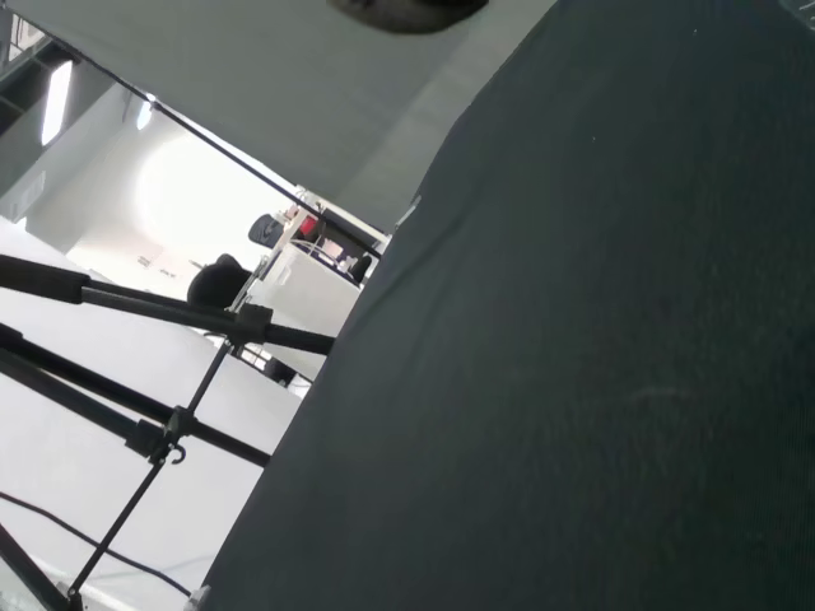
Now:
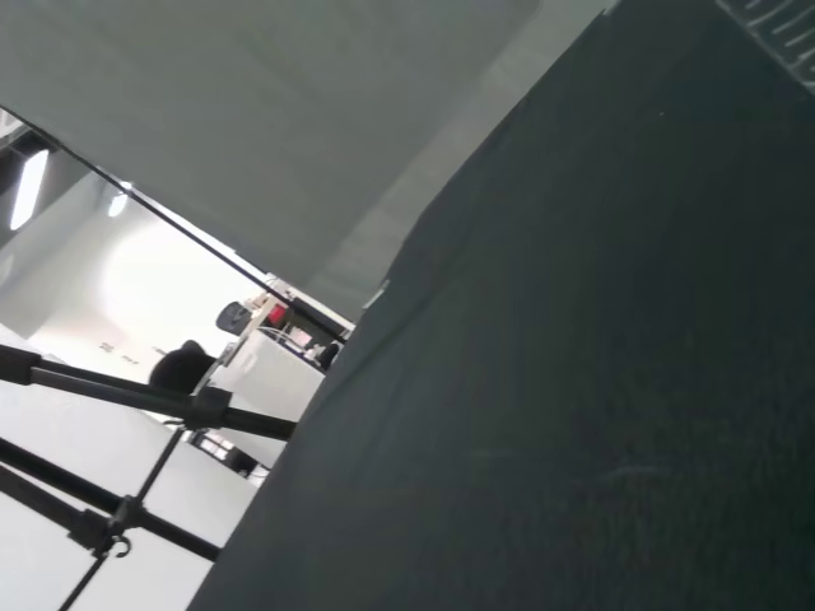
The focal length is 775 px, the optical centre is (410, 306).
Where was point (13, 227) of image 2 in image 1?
[43, 141]
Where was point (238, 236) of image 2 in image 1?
[267, 149]
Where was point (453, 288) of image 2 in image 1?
[486, 207]
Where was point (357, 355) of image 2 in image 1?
[393, 271]
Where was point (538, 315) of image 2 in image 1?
[569, 238]
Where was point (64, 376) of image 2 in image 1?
[113, 295]
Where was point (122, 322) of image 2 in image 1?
[157, 236]
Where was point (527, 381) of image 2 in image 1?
[558, 303]
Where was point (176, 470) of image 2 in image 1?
[219, 381]
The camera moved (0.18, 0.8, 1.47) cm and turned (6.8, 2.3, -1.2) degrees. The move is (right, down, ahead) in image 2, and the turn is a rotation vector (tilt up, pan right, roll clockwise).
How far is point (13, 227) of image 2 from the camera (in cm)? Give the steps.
Match in image 1: (43, 141)
Lens distortion: small
Without the rotation = (43, 141) rotated by (-6.8, -2.3, 1.2) degrees = (14, 225)
Parallax in y = 225 − 227 = -2 px, too small to triangulate
Depth by eye ≈ 671.9 cm
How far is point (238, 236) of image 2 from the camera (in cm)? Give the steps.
Match in image 1: (267, 149)
Lens distortion: small
Without the rotation = (267, 149) rotated by (-6.8, -2.3, 1.2) degrees = (240, 239)
Parallax in y = 239 − 236 = 3 px, too small to triangulate
Depth by eye ≈ 231.7 cm
